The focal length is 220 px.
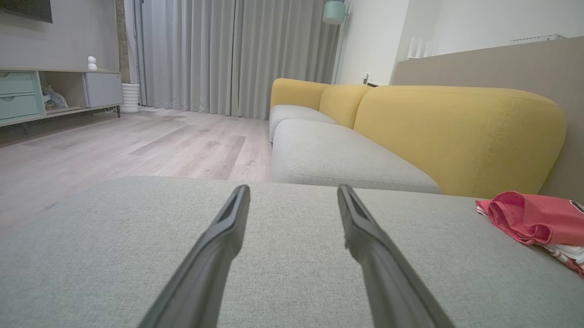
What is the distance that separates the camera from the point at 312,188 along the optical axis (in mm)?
489

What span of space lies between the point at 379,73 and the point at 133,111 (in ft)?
9.715

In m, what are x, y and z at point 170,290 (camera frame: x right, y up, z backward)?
(-0.032, -0.031, -0.057)

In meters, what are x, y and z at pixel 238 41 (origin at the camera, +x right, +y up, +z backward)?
(-0.787, 1.970, -3.268)

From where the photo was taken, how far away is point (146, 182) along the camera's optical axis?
426 mm

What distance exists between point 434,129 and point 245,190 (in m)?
1.005

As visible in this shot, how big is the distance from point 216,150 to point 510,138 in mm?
1751

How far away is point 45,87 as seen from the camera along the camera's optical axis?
5.749 ft

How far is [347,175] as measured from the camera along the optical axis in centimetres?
69.1

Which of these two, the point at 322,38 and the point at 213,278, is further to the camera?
the point at 322,38

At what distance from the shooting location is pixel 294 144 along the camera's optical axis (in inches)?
35.84

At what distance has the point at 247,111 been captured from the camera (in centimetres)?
363.0

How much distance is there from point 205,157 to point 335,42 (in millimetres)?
2880

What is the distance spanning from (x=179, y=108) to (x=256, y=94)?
1.248 meters

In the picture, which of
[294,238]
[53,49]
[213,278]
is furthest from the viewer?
[53,49]

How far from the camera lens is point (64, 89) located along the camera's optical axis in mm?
1915

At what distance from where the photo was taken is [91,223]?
0.945ft

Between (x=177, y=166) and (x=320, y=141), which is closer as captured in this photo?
(x=320, y=141)

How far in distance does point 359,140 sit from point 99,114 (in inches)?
117.58

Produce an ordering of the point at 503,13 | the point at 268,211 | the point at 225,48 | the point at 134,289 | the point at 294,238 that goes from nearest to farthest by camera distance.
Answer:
1. the point at 134,289
2. the point at 294,238
3. the point at 268,211
4. the point at 503,13
5. the point at 225,48

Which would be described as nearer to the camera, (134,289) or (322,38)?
(134,289)

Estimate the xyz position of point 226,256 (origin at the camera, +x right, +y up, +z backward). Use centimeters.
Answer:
(-2.2, -2.9, -7.6)

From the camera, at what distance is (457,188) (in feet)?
2.484
